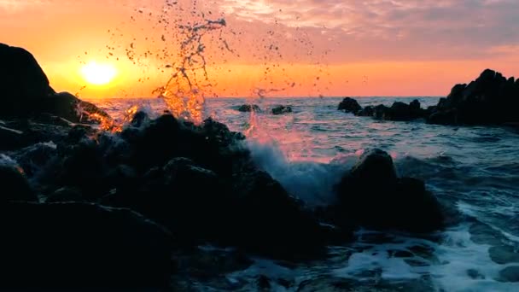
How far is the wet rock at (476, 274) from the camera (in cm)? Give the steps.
Edges: (466, 274), (484, 275)
Real span ≈ 21.1 cm
Span in the image = √((484 - 466)² + (275 - 274)²) = 18 px
Focal length ≈ 420 px
Depth = focal length · real span / span in the image = 420 · 21.1 / 18 = 492.3 cm
